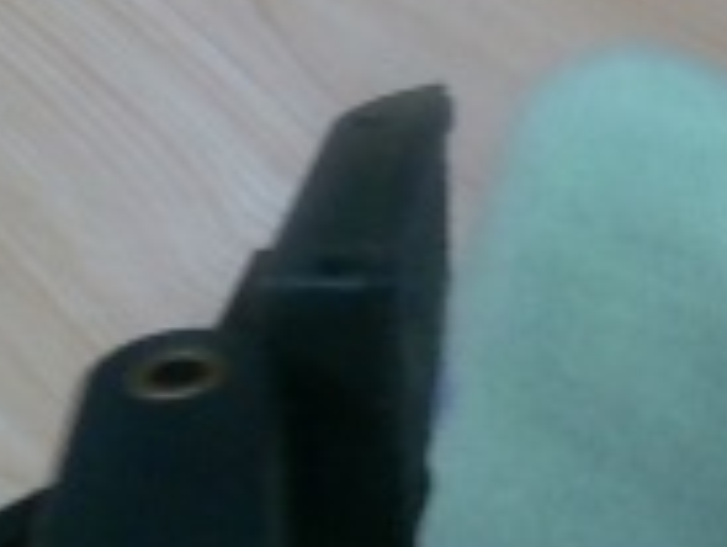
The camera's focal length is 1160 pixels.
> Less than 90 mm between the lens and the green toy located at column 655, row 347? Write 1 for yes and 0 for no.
0
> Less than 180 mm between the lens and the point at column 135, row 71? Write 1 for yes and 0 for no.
0
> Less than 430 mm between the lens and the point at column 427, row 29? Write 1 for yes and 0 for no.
1
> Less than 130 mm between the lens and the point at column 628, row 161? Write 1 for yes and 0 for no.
0
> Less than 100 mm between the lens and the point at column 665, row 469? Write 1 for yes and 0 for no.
0
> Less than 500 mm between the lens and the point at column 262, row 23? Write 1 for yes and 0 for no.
1
